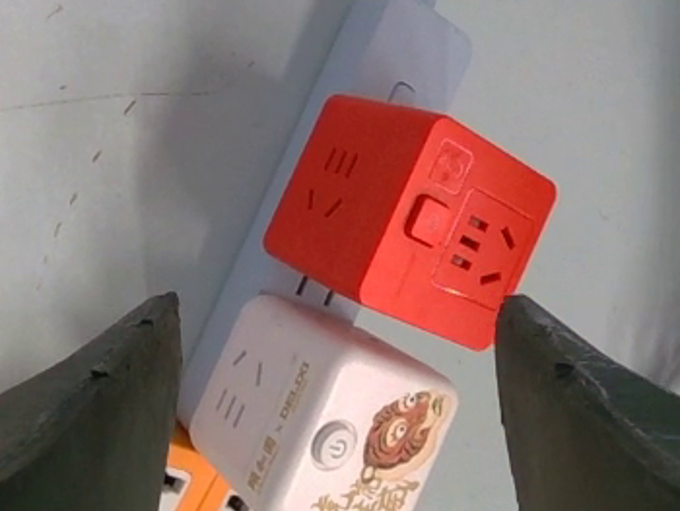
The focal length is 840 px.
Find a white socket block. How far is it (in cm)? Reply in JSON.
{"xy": [325, 412], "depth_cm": 23.6}
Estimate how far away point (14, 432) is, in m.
0.084
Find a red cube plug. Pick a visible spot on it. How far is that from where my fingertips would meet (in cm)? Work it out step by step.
Where the fingertips would meet: at (337, 312), depth: about 14.9 cm
Red cube plug: at (410, 208), depth: about 23.7 cm
Ahead = object depth - fingertip depth = 23.7 - 14.9 = 8.8 cm
Right of the fingertips: about 2.0 cm
Down from the fingertips: about -1.8 cm
Distance = sqrt(ahead^2 + right^2 + down^2) = sqrt(8.8^2 + 2.0^2 + (-1.8)^2) = 9.2 cm
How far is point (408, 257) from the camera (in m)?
0.239
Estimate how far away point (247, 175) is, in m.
0.304
